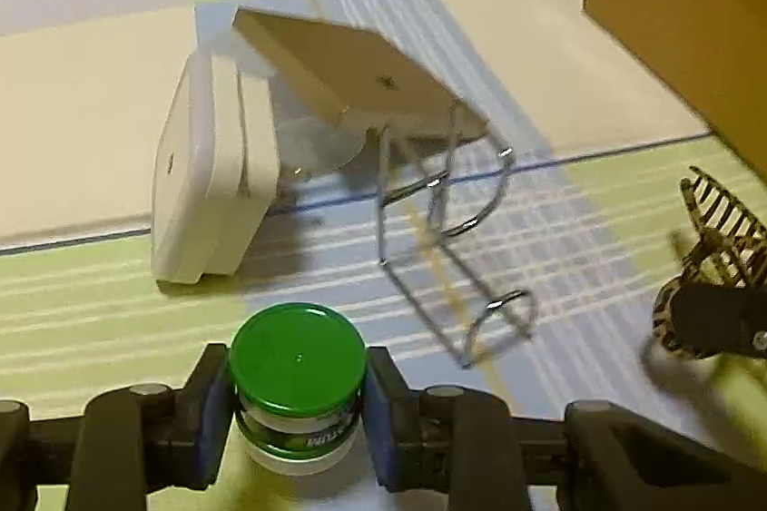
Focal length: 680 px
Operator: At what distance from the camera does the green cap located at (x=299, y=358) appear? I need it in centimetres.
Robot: The green cap located at (x=299, y=358) sits about 13.9 cm away.
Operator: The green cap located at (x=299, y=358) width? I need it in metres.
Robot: Around 0.028 m, I'd say.
